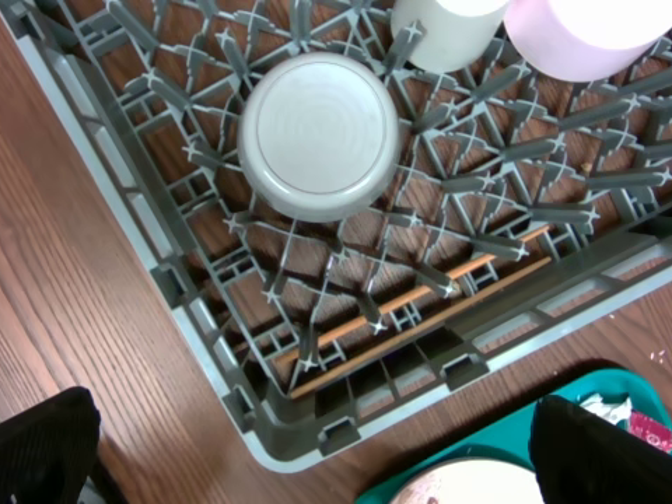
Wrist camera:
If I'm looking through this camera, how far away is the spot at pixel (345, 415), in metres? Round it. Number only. 0.32
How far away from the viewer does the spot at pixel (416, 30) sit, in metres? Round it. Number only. 0.29
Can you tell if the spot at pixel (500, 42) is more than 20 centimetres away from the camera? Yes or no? Yes
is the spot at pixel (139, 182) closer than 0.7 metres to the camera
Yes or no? Yes
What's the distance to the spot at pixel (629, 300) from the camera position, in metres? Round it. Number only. 0.30
